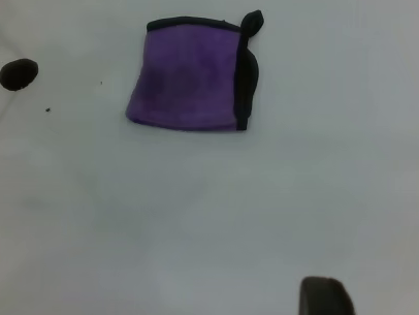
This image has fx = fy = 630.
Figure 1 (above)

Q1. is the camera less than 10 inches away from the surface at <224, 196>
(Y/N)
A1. N

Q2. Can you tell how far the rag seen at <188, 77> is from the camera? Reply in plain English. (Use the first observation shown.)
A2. Maybe 23.1 inches.

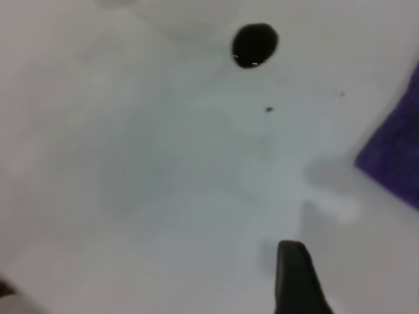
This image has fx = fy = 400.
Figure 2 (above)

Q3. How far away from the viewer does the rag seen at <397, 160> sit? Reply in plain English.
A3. About 11.5 inches from the camera.

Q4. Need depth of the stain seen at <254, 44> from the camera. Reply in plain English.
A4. Depth: 12.8 inches.

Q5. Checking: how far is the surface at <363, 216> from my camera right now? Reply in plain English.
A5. It's about 11.7 inches away.

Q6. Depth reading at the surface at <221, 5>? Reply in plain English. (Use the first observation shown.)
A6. Close to 24.5 inches.

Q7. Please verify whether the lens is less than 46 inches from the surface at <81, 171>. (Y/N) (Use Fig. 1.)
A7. Y

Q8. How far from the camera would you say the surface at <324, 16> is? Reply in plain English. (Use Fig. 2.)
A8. It's roughly 12.3 inches from the lens.

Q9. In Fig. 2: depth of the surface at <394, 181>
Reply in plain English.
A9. 11.5 inches from the camera.

